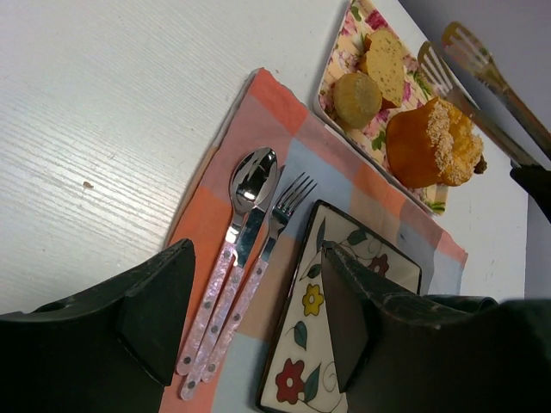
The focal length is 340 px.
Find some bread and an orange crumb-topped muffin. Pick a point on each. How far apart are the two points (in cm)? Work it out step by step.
Bread: pixel (381, 62), depth ≈ 44.4 cm
Orange crumb-topped muffin: pixel (433, 148), depth ≈ 41.8 cm
Difference in the image plane ≈ 13.1 cm
Depth difference = 44.4 - 41.8 = 2.6 cm
Distance = √(difference in the image plane² + depth difference²) = √(13.1² + 2.6²) = 13.4 cm
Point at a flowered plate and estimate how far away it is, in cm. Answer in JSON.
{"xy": [299, 382], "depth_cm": 32.9}
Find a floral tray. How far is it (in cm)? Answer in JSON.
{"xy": [362, 19], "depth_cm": 47.5}
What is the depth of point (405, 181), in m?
0.476
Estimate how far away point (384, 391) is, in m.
0.070
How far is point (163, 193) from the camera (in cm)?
28.3
